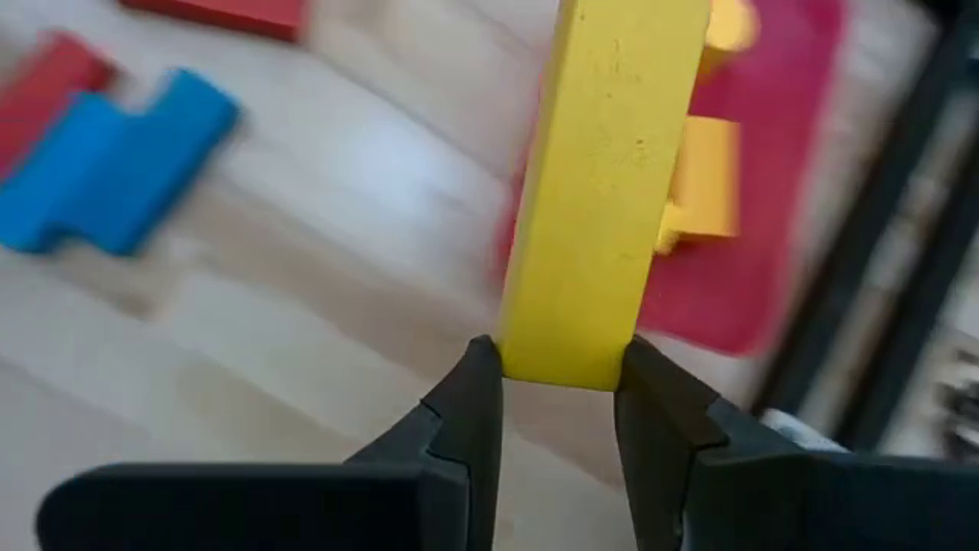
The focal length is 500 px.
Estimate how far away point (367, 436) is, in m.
0.248
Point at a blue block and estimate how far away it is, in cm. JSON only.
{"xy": [49, 178], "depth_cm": 21.8}
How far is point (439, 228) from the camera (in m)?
0.260
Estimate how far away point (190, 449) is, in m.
0.234
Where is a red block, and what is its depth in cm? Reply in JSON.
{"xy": [66, 69], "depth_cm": 22.2}
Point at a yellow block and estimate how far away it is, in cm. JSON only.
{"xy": [627, 51], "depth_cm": 8.7}
